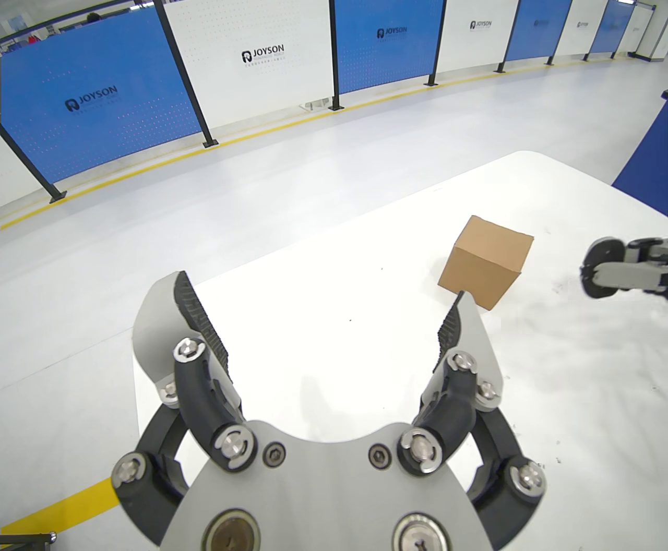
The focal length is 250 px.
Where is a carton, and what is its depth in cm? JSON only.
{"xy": [485, 268], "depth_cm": 31.3}
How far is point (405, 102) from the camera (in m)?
2.750
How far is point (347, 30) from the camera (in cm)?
225.1
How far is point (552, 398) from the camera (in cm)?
26.9
